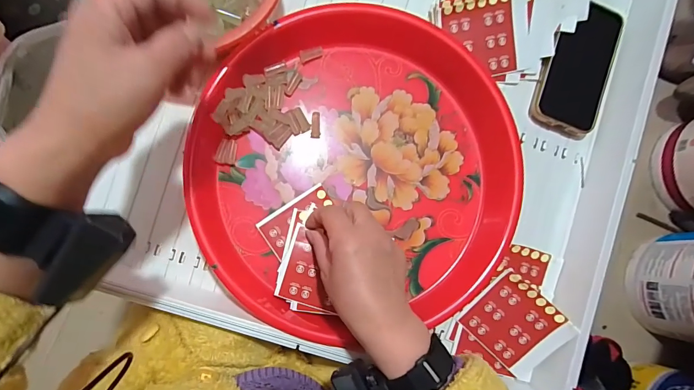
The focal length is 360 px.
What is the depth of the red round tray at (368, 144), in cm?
37.0
